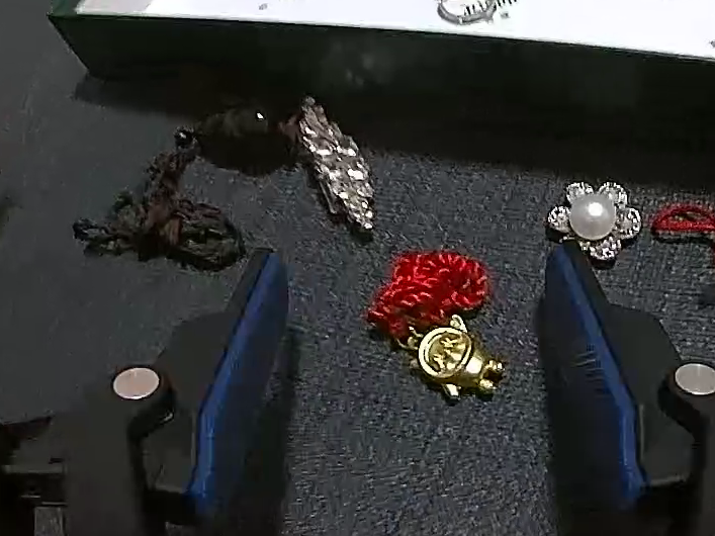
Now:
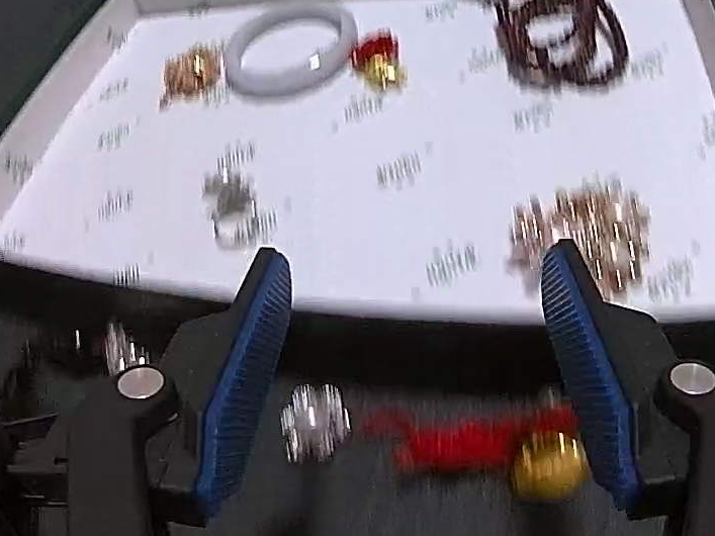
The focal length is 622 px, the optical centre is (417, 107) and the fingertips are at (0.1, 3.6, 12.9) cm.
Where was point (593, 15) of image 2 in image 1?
out of view
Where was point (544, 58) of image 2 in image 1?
out of view
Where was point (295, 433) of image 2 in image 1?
[570, 228]
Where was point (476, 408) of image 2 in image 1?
out of view
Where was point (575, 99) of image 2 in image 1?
out of view
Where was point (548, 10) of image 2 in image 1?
out of view
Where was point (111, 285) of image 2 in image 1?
[331, 29]
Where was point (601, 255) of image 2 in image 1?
out of view
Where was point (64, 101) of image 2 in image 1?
out of view
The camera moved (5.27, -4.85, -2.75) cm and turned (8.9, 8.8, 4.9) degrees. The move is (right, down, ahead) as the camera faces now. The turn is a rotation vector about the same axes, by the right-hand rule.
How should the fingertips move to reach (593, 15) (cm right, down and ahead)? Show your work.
Same point in image 1: out of view, so can't triangulate
Estimated depth: about 27.9 cm
Right of the camera: about 8.2 cm
Down from the camera: about -4.3 cm
From the fingertips = (right, down, depth) - fingertips = (8.2, -4.3, 27.9) - (0.1, 3.6, 12.9) = (8.1, -7.9, 15.0) cm
If I closed now, would that point be between the fingertips? no
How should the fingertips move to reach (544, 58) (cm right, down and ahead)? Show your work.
Same point in image 1: out of view, so can't triangulate
Estimated depth: about 26.3 cm
Right of the camera = (x - centre x) * depth / focal length = (544 - 417) * 26.3 / 622 = 5.4 cm
Down from the camera = (y - centre y) * depth / focal length = (58 - 107) * 26.3 / 622 = -2.1 cm
From the fingertips = (right, down, depth) - fingertips = (5.4, -2.1, 26.3) - (0.1, 3.6, 12.9) = (5.3, -5.7, 13.4) cm
If I closed now, would that point be between the fingertips? no
